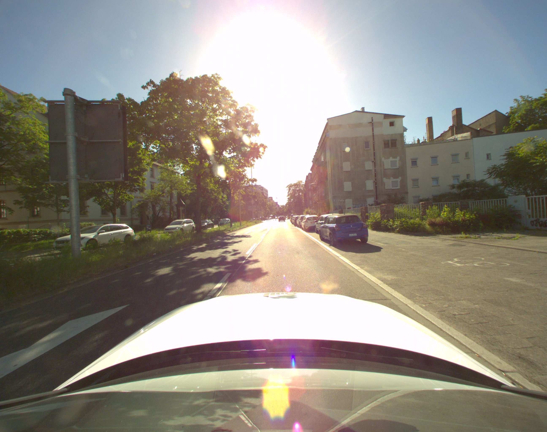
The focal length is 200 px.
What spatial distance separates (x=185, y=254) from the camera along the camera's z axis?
858 cm

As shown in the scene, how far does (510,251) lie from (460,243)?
172cm

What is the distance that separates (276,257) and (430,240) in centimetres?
696

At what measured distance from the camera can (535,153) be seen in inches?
514

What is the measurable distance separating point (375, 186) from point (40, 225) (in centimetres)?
4887

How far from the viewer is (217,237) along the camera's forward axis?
15.1 meters

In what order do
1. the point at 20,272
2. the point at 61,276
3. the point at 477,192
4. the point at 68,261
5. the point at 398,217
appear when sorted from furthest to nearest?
the point at 477,192 > the point at 398,217 > the point at 68,261 > the point at 61,276 > the point at 20,272

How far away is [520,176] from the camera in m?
13.1

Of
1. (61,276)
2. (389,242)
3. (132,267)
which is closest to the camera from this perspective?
(61,276)

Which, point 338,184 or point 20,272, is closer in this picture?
point 20,272

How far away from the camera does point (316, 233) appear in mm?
15795

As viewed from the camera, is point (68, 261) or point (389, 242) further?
point (389, 242)

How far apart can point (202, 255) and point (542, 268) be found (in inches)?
376

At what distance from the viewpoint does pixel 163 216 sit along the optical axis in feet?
132

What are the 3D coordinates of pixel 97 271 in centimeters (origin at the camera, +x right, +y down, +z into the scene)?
(-491, 152, 558)

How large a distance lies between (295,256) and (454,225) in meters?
9.44

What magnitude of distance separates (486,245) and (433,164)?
36101 mm

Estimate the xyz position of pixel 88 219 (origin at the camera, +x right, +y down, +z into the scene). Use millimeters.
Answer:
(-26358, 647, 28647)

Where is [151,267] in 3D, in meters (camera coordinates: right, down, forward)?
(-3.93, 1.62, 6.41)

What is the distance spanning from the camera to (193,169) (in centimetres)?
1440

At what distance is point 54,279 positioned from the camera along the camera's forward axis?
464cm

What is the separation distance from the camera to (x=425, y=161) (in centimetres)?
3589

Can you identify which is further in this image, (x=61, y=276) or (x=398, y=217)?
(x=398, y=217)
